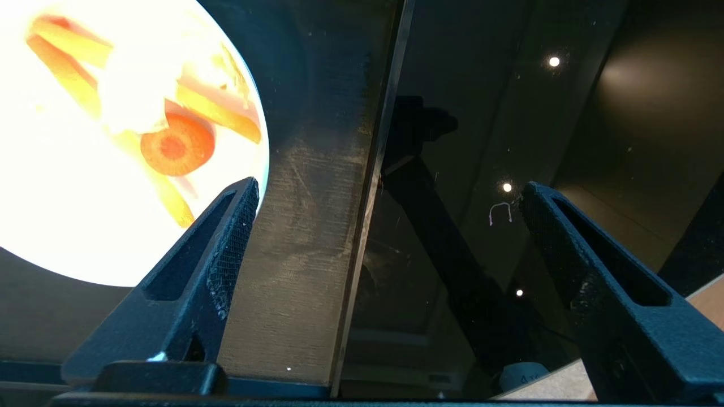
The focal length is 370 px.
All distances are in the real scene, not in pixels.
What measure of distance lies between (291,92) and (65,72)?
0.303ft

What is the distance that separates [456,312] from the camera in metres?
0.227

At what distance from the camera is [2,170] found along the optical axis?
0.504 ft

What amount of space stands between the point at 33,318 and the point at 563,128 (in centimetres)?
31.0

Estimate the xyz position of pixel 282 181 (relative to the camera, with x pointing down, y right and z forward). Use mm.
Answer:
(-12, -41, 182)

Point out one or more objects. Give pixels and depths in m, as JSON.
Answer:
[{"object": "tray", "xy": [305, 198], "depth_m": 0.187}, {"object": "dish", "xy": [85, 226], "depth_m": 0.161}]

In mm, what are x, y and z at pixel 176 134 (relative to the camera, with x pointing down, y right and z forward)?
(-32, -83, 160)

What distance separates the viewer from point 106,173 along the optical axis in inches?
6.52

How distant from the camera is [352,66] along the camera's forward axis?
162 millimetres

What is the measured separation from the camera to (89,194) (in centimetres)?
16.5

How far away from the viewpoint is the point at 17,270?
0.192 m

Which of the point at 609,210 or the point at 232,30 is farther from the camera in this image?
the point at 609,210

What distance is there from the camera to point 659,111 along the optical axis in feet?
0.590

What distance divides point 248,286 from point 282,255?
0.030 m

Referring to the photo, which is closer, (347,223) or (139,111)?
(139,111)

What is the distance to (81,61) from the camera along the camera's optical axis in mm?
148

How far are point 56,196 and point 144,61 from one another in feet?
0.239
